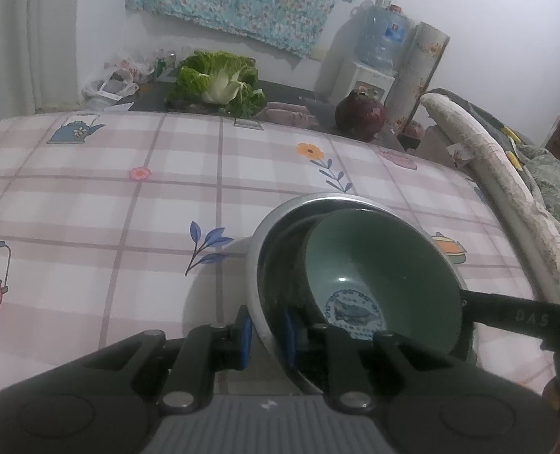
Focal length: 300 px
Q1. The padded rail located at (505,177) vs the spot at (370,37), which is nearer the lens?
A1. The padded rail located at (505,177)

Q2. What's the depth to the green ceramic bowl located at (381,265)?
A2. Roughly 21.5cm

Q3. How far away from the viewer does the red cabbage located at (360,115) sit?
A3. Roughly 51.2cm

Q4. Is the checked tablecloth located at (104,193) more in the foreground than the leafy cabbage located at (221,81)?
A4. Yes

Q5. what is distance of the steel bowl located at (260,257) to the camera
A5. Roughly 16.7cm

